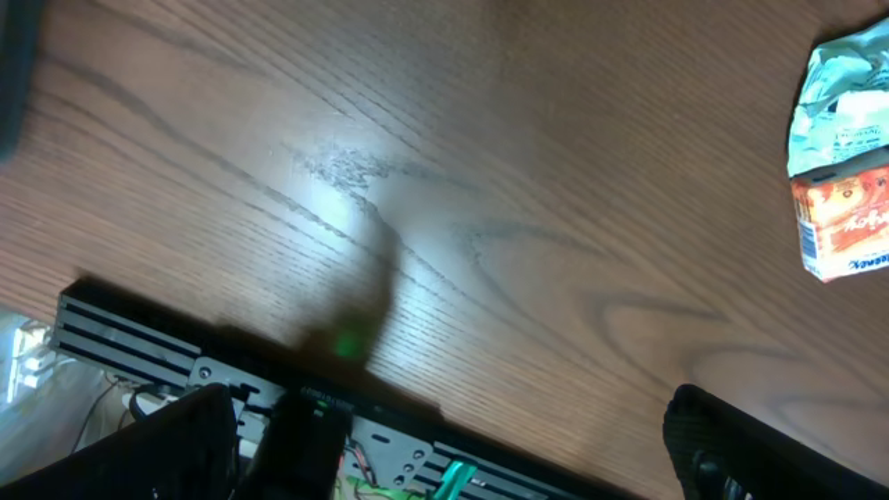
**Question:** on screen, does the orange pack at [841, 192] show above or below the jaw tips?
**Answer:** above

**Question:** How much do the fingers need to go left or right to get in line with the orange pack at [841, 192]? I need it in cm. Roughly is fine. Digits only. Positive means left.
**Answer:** -24

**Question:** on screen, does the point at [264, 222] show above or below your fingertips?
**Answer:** above

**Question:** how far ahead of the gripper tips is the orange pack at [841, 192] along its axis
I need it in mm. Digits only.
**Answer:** 191

